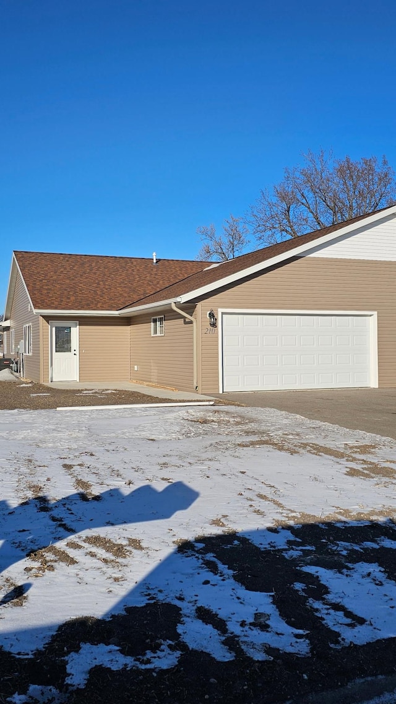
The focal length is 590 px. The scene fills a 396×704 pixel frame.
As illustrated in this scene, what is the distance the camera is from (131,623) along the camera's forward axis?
3.21 m

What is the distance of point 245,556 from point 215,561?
23cm

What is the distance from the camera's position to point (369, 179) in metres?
36.8

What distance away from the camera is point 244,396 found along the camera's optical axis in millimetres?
14617

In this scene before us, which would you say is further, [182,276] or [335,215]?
[335,215]

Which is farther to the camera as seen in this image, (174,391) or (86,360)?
(86,360)

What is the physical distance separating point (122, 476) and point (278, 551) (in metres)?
2.51

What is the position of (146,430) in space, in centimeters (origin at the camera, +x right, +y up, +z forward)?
(-81, -123, 927)

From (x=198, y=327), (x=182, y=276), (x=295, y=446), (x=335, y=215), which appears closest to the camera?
(x=295, y=446)

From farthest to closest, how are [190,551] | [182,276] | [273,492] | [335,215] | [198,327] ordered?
[335,215], [182,276], [198,327], [273,492], [190,551]

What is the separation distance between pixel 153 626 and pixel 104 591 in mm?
541

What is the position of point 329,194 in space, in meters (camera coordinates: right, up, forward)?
(8.33, 9.95, 37.09)

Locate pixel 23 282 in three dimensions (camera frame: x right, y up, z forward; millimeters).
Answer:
(-6361, 2531, 21391)

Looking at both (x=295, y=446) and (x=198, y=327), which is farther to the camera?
(x=198, y=327)

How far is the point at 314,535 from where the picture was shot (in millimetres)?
4605

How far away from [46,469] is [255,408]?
20.3 feet

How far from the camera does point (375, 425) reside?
10047 mm

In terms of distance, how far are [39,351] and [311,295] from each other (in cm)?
938

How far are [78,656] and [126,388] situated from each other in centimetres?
1491

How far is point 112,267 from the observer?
79.4 ft

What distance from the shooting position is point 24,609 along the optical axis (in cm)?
332

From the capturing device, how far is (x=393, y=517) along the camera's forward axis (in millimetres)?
5039

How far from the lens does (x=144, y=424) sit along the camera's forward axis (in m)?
9.77
